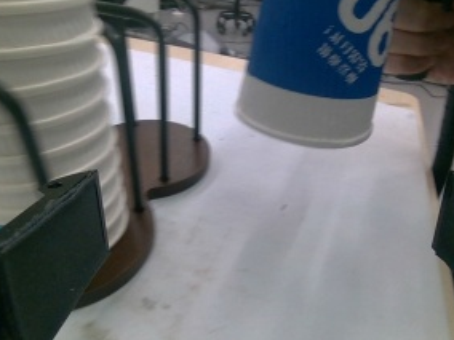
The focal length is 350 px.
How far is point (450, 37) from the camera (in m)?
0.229
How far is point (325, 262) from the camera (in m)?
0.229
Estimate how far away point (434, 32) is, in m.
0.221
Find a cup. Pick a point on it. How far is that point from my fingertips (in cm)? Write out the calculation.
Where the fingertips would meet: at (267, 201), depth ≈ 11.4 cm
Cup: at (315, 59), depth ≈ 14.9 cm
Forward = object depth − fingertip depth = 14.9 − 11.4 = 3.5 cm
Right of the fingertips ≈ 2.4 cm
Down from the fingertips ≈ -5.9 cm
Distance = √(forward² + right² + down²) = √(3.5² + 2.4² + (-5.9)²) = 7.3 cm
